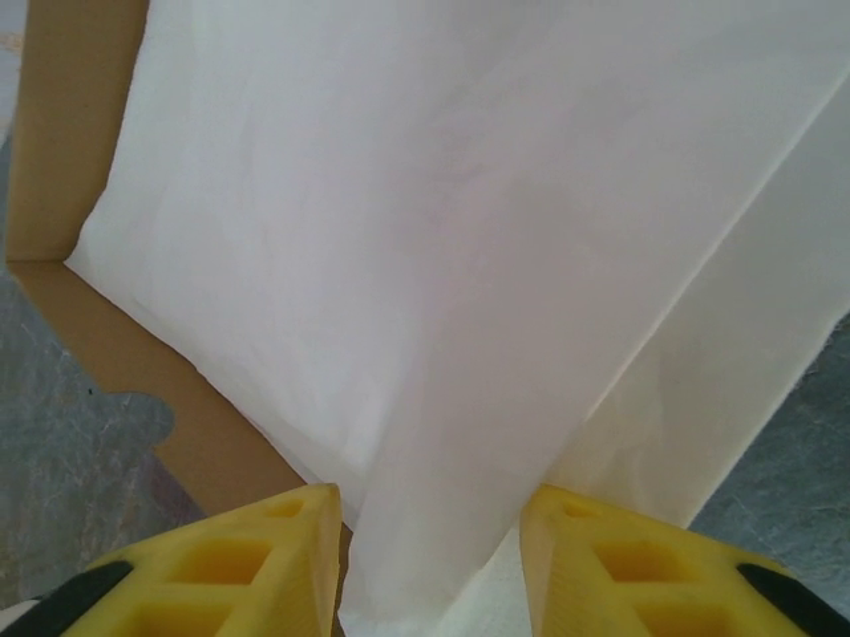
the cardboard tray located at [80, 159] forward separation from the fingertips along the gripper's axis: 0.153 meters.
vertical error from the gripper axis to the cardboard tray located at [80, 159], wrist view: Up: 0.037 meters.
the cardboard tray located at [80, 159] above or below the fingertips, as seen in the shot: Above.
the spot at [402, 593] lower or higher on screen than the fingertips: Lower.
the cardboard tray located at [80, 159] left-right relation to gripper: Left.
